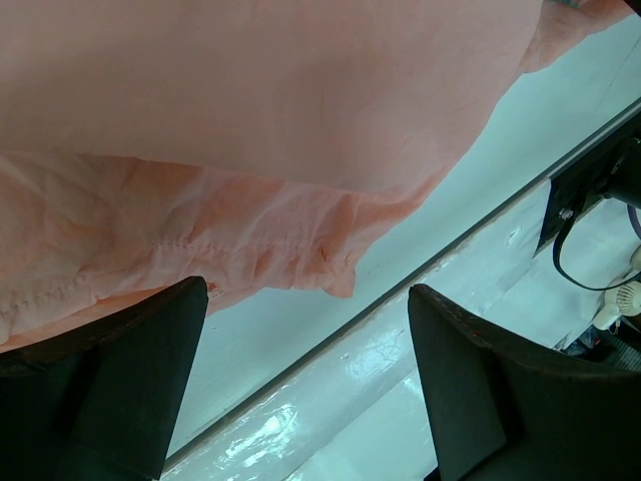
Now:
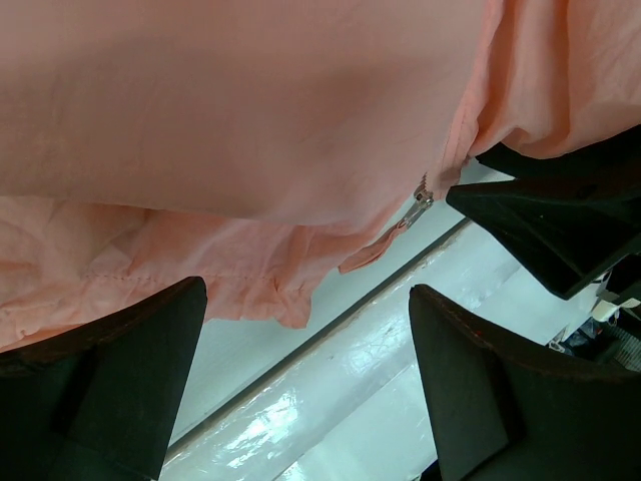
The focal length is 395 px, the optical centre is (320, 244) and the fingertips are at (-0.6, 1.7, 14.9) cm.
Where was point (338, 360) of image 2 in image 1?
[352, 360]
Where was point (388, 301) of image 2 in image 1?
[401, 302]
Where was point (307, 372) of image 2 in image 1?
[323, 371]
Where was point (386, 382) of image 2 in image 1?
[396, 383]
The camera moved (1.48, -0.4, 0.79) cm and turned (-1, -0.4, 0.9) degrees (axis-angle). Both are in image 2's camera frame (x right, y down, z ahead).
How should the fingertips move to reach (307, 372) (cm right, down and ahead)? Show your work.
Match in image 1: (323, 371)
Lens distortion: small
With the camera's turn undone = (323, 371) rotated by (1, 0.4, -0.9) degrees = (328, 363)
Disparity in x = 328 - 307 = 21 px
Pixels from centre = 328 - 320 = 8 px
Depth = (focal length * move right - pixels from centre * move ahead) / disparity = (395 * 1.48 - 8 * 0.79) / 21 = (584.6 - 6.32) / 21 = 578.28 / 21 = 27.5 cm
Right of the camera = (x - centre x) * depth / focal length = (307 - 320) * 27.5 / 395 = -0.9 cm
Down from the camera = (y - centre y) * depth / focal length = (372 - 244) * 27.5 / 395 = 8.9 cm
From the fingertips = (right, down, depth) - fingertips = (-0.9, 8.9, 27.5) - (-0.6, 1.7, 14.9) = (-0.3, 7.2, 12.6) cm
Would the fingertips close on that exact spot? no
